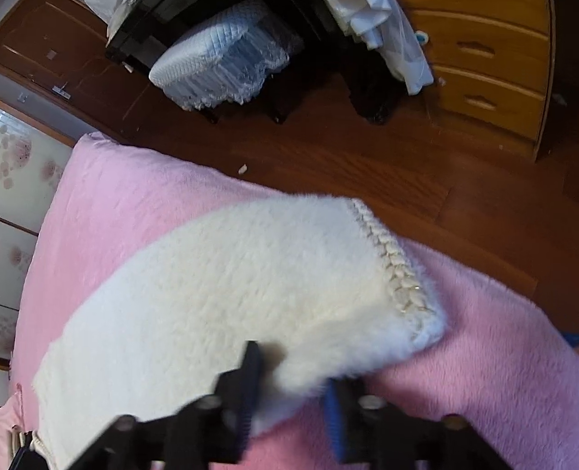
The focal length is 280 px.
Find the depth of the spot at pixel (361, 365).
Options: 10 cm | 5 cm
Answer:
10 cm
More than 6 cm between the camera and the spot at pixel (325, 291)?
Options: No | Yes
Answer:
Yes
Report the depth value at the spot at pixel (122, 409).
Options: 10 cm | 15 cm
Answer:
15 cm
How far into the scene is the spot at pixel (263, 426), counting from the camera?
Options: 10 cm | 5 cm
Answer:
10 cm
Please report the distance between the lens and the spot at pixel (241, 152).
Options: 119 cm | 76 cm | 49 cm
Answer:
119 cm
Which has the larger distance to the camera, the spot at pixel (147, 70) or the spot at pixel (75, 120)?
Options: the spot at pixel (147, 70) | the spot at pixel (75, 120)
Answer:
the spot at pixel (75, 120)
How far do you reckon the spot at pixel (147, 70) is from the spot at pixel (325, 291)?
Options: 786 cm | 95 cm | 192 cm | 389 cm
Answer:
192 cm
